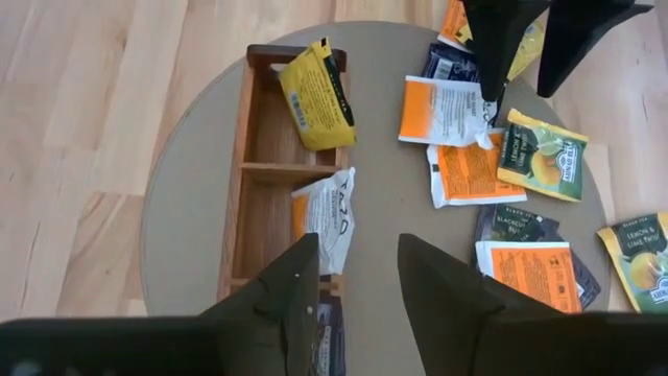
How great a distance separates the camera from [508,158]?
0.921ft

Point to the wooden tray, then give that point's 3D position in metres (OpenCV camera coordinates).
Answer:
(273, 166), at (-0.038, -0.016, 0.228)

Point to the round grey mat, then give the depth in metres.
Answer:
(386, 188), 0.279 metres

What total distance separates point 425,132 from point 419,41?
0.096m

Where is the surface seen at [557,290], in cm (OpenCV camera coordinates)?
(17.0, 7.5, 25.0)

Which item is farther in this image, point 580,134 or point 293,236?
point 580,134

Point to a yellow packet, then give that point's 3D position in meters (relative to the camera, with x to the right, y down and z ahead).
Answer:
(319, 96), at (-0.007, -0.061, 0.221)

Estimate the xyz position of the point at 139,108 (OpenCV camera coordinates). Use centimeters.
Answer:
(-16.4, -7.0, 28.7)

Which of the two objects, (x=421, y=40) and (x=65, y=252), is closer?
(x=65, y=252)

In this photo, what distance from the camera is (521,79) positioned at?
0.309 meters

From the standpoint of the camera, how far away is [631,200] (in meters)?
0.288

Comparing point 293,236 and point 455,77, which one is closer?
point 293,236

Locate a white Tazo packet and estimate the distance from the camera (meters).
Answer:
[333,218], 0.205 meters

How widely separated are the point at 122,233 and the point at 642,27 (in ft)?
1.680

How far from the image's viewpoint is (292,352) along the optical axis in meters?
0.063

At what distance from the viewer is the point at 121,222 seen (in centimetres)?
26.5

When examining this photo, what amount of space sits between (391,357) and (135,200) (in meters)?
0.234

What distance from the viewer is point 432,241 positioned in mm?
270

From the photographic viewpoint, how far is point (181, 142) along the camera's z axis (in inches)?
11.06

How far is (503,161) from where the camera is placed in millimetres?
280

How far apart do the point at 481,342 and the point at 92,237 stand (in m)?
0.293
